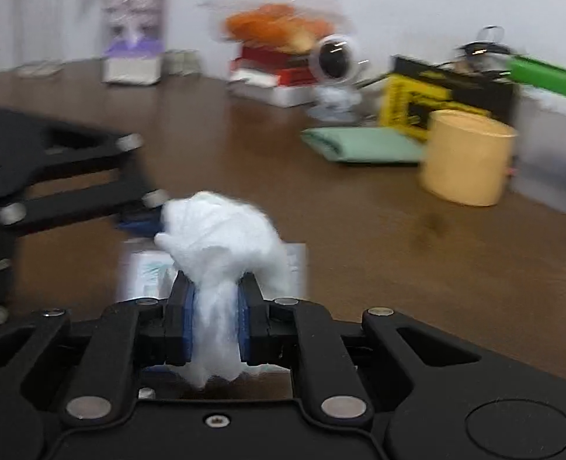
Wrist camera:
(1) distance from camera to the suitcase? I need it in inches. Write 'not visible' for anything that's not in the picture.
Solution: not visible
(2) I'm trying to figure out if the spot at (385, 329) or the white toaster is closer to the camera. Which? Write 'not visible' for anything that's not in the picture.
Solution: not visible
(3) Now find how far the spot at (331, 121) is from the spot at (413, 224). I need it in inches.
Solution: Roughly 12.4 inches in a straight line.
